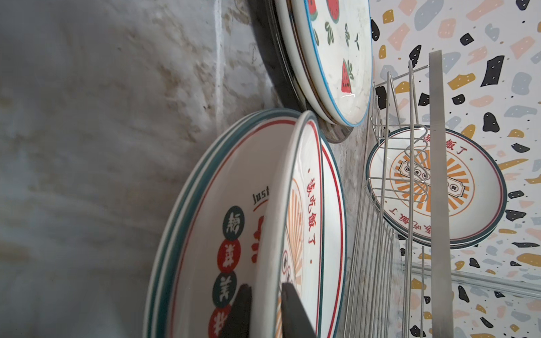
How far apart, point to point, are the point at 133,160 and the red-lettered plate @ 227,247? ~63 millimeters.
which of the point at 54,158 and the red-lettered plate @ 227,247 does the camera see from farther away The red-lettered plate @ 227,247.
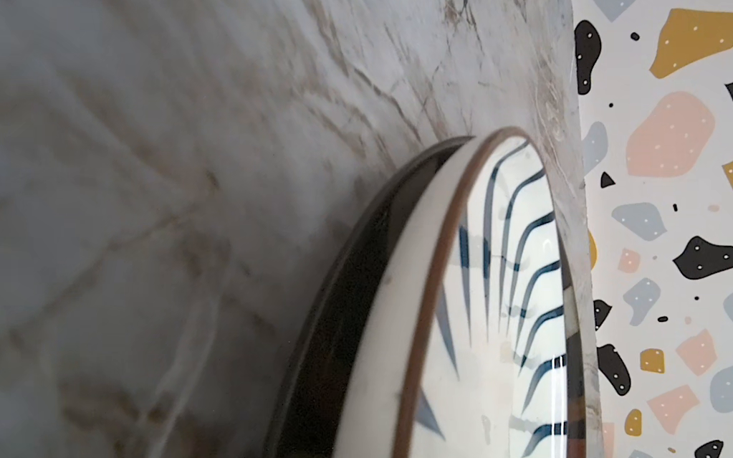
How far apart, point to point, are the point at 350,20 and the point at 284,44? ~31 millimeters.
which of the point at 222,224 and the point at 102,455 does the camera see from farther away The point at 222,224.
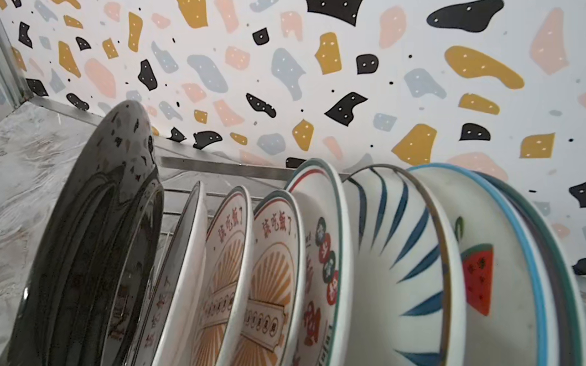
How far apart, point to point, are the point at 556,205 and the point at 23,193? ~601 millimeters.
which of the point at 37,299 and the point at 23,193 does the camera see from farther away The point at 23,193.
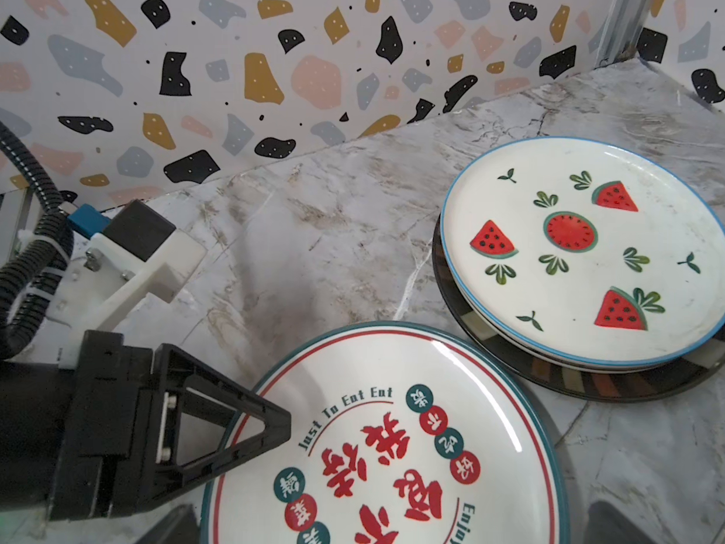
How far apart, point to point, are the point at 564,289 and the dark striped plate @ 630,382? ~70 millimeters.
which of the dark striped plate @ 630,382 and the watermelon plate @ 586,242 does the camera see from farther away The watermelon plate.
